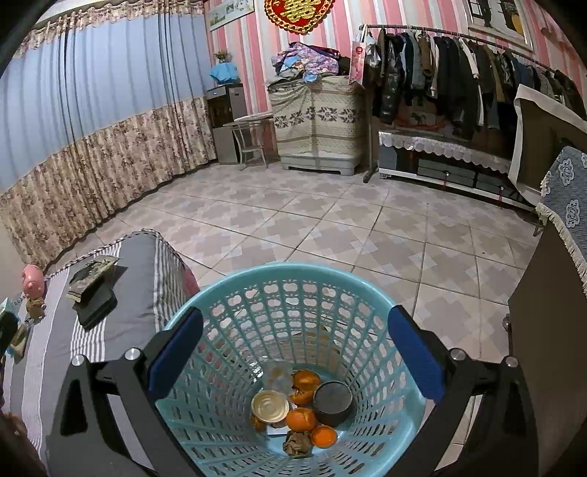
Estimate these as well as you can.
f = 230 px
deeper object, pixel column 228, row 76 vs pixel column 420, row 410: Pixel column 228, row 76.
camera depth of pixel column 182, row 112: 2.19 m.
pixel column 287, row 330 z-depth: 0.31 m.
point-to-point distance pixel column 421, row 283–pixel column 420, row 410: 0.84 m.
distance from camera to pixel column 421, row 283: 0.83 m.
